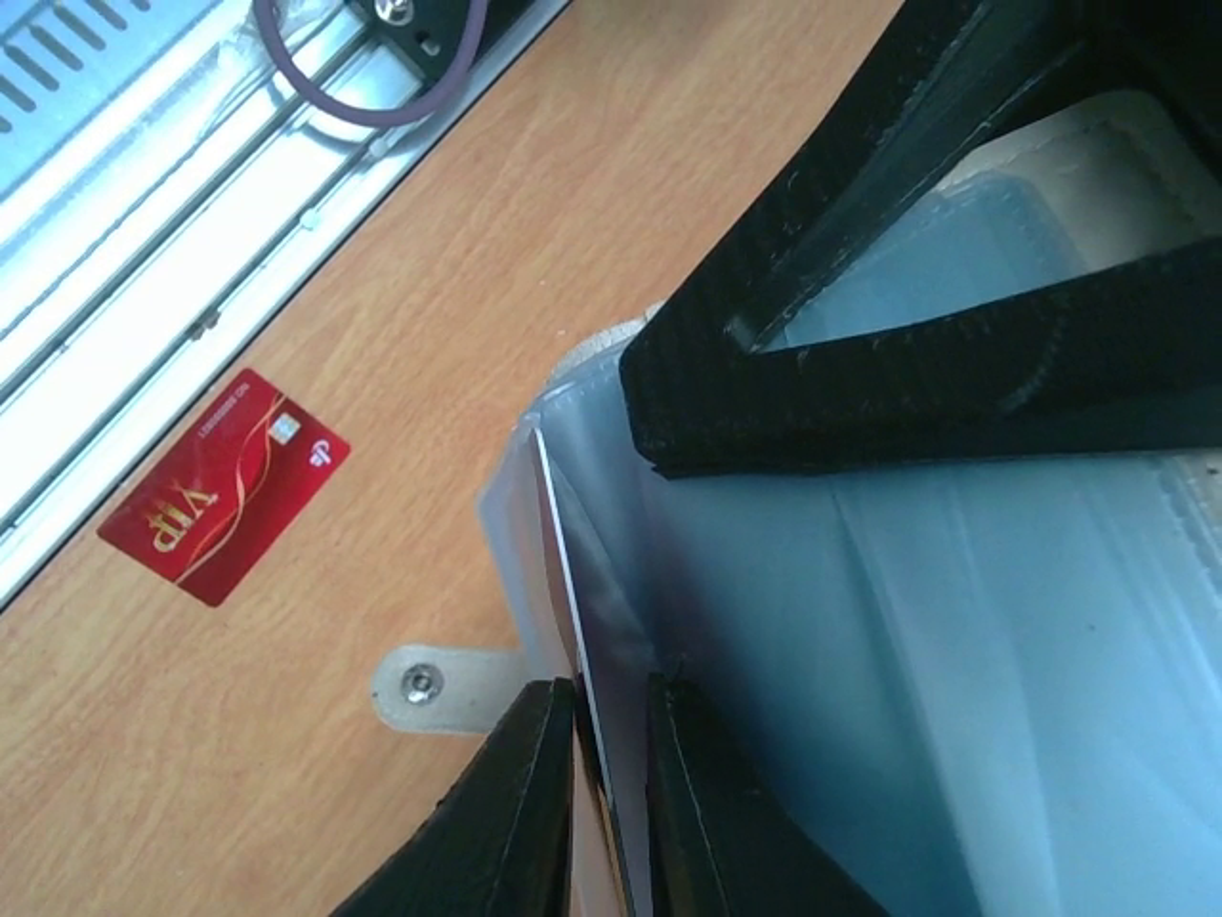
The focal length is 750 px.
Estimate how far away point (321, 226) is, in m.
0.310
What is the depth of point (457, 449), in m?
0.341
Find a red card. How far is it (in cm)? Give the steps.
Location: (239, 476)
Edges: (155, 571), (297, 405)
Span in pixels = √((297 − 155)² + (571 − 405)²) = 218 px
Physical span ≈ 8.4 cm
Depth = focal length × physical span / span in pixels = 750 × 8.4 / 218 = 28.9 cm
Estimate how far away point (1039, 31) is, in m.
0.071
